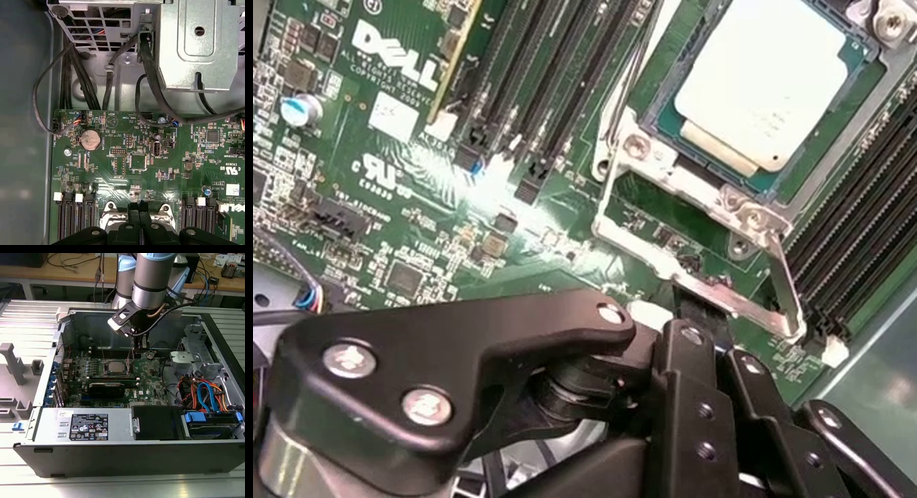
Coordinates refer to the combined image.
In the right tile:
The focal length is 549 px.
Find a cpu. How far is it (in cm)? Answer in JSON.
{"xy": [767, 80], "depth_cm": 16.5}
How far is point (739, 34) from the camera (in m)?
0.159
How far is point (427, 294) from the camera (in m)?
0.206
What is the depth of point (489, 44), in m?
0.163
